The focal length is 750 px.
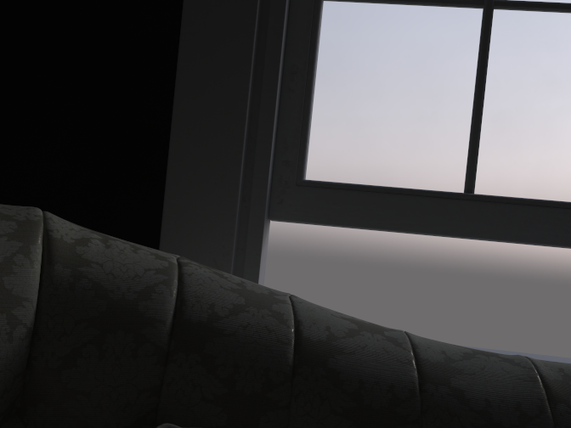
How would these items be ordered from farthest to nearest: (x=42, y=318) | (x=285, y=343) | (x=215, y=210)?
(x=215, y=210) > (x=285, y=343) > (x=42, y=318)

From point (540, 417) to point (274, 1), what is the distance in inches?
43.9

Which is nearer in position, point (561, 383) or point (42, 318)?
point (42, 318)

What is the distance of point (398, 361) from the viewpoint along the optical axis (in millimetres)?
1237

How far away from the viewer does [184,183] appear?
1770 mm

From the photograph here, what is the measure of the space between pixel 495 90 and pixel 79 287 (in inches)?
43.9

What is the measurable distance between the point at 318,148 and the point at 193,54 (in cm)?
37

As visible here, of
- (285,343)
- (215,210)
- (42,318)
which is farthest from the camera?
(215,210)

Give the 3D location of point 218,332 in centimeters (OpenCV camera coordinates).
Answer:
(-11, 19, 120)

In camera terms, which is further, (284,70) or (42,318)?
(284,70)

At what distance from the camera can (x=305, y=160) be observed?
72.2 inches

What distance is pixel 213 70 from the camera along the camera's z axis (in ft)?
5.84

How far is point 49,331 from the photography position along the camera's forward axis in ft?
3.72

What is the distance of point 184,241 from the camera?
5.77 feet

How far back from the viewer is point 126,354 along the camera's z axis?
114 cm

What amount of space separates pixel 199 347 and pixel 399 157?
842mm

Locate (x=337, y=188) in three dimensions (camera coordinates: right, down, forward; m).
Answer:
(0.12, -0.06, 1.82)

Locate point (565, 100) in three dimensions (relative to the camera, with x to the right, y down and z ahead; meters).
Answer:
(0.65, -0.26, 1.80)

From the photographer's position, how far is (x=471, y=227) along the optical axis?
1.77 meters

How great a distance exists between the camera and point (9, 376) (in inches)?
42.7

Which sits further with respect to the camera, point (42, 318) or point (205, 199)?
point (205, 199)

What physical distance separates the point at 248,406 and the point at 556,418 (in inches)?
19.0

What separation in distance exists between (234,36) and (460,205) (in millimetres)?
658
